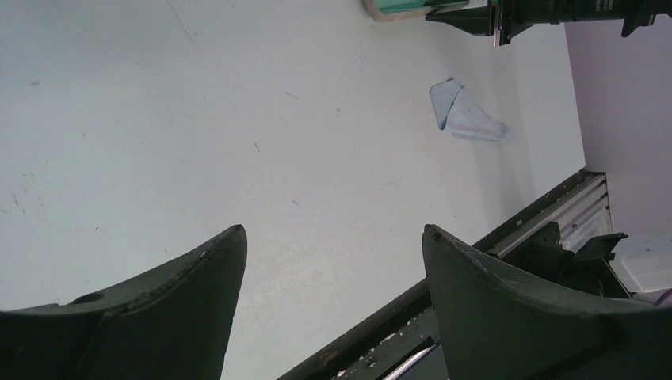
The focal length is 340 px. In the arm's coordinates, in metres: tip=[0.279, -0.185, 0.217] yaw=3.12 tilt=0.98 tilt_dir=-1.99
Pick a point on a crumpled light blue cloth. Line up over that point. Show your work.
Crumpled light blue cloth: at (467, 119)
Going straight down, the gripper lands at: (228, 209)
Offset right in the picture: about 0.342 m
Offset up in the picture: about 0.119 m
Picture right, in the arm's axes = (cos(yaw), sin(yaw)) = (cos(3.12), sin(3.12)) = (-1.000, 0.022)
Picture up, in the arm's axes = (-sin(yaw), cos(yaw)) = (-0.022, -1.000)
Move = offset right * picture right + offset up * picture up = 0.342 * (-1.000, 0.022) + 0.119 * (-0.022, -1.000) = (-0.345, -0.111) m
Target = tip + move = (0.279, -0.185) + (-0.345, -0.111) = (-0.066, -0.296) m
Distance to move = sqrt((-0.345)^2 + (-0.111)^2) = 0.362 m
Already lined up (within 0.02 m)? 0.362 >= 0.02, so no
